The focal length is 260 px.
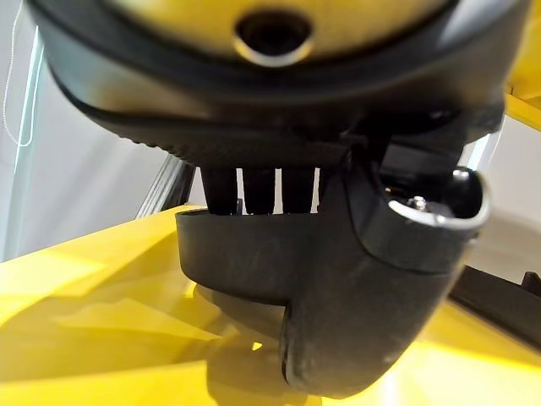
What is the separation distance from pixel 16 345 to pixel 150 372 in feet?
0.148

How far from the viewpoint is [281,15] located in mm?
40

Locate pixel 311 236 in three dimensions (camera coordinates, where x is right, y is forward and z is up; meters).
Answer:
(0.008, 0.072, -0.007)

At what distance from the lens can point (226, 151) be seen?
71mm

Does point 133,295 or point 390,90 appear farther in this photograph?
point 133,295

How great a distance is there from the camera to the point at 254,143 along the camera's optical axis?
6.3 cm

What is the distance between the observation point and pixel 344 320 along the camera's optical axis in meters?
0.065

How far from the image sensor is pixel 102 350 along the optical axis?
0.090 m

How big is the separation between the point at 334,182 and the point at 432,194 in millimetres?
22

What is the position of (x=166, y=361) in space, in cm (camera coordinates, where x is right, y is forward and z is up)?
(-4.2, 9.3, -5.4)

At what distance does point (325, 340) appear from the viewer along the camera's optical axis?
0.069 metres

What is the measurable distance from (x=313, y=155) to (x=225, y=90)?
1.11 inches

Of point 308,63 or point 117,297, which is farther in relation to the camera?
point 117,297

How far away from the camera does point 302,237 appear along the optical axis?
74mm

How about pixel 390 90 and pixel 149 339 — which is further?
pixel 149 339

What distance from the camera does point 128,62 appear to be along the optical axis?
0.046 metres

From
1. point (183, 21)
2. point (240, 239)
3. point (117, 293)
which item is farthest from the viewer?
point (117, 293)

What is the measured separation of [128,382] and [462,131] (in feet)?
0.382

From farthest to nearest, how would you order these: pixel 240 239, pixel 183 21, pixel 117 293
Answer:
pixel 117 293 → pixel 240 239 → pixel 183 21

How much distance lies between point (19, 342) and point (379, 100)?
13.1 centimetres

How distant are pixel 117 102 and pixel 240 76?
0.092 ft

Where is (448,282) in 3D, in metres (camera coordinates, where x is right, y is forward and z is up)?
(0.037, 0.057, -0.015)

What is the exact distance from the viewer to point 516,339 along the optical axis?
0.486ft
